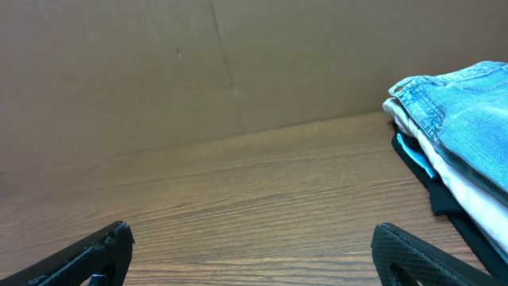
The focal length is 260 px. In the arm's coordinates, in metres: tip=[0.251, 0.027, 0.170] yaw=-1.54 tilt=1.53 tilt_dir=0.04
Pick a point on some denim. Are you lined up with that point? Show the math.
Denim: at (454, 102)
Spot straight below the gripper: below the picture
Error right in the picture ≈ 0.263 m
Error up in the picture ≈ 0.275 m
Picture right, in the arm's axes = (cos(yaw), sin(yaw)) = (cos(-1.54), sin(-1.54)) = (0.031, -1.000)
Picture up, in the arm's axes = (-sin(yaw), cos(yaw)) = (1.000, 0.031)
Move = error right × picture right + error up × picture up = 0.263 × (0.031, -1.000) + 0.275 × (1.000, 0.031) = (0.283, -0.254) m
New position = tip + move = (0.251, 0.027) + (0.283, -0.254) = (0.534, -0.227) m
Distance to move = √(0.283² + (-0.254)²) = 0.380 m
Lined up (within 0.02 m)? 0.380 ≥ 0.02, so no
